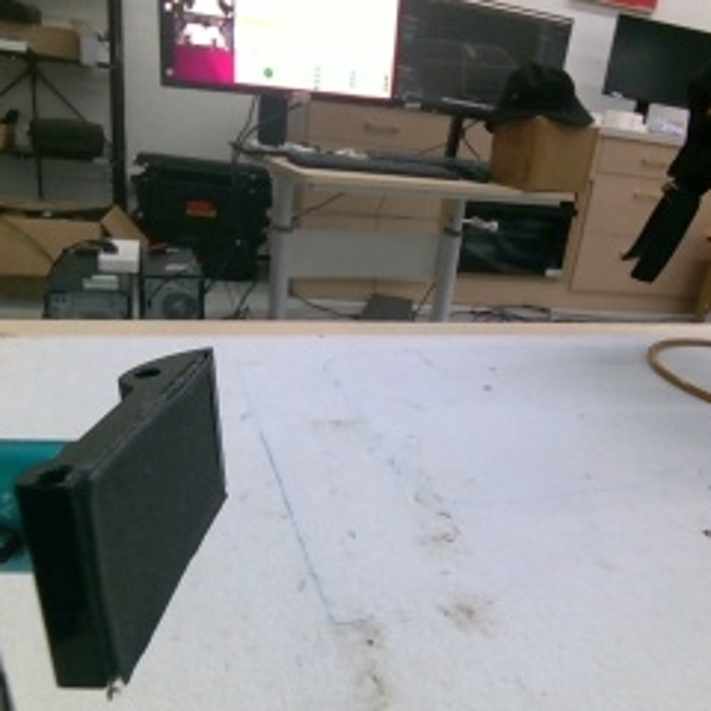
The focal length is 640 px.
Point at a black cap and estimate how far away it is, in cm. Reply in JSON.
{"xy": [537, 96], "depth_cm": 162.3}
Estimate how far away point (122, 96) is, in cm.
257.4
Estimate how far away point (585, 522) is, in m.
0.26
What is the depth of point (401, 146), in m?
2.56
